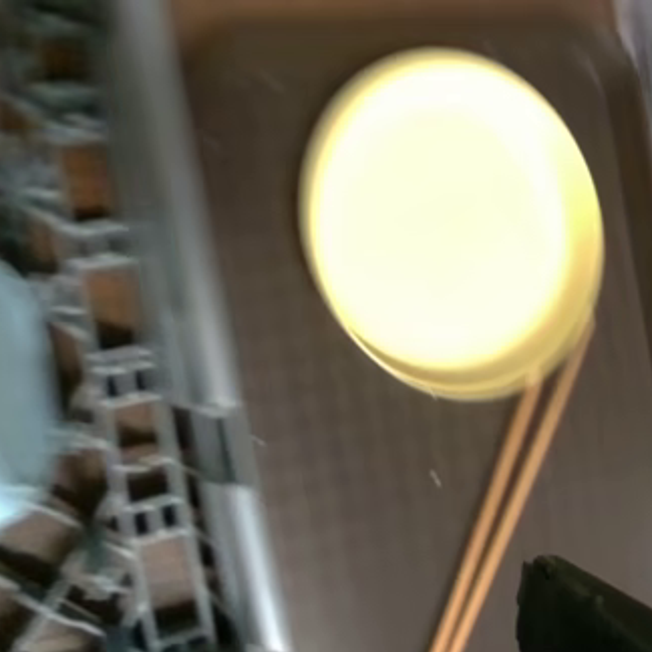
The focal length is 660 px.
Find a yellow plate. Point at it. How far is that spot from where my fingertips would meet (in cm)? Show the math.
Where the fingertips would meet: at (233, 594), depth ≈ 9.5 cm
Yellow plate: at (451, 218), depth ≈ 37.8 cm
Forward = object depth - fingertip depth = 37.8 - 9.5 = 28.3 cm
Right of the fingertips ≈ 12.3 cm
Down from the fingertips ≈ -11.8 cm
Distance = √(forward² + right² + down²) = √(28.3² + 12.3² + (-11.8)²) = 33.0 cm
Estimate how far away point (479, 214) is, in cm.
38.4
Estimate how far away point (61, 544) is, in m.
0.31
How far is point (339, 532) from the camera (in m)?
0.35
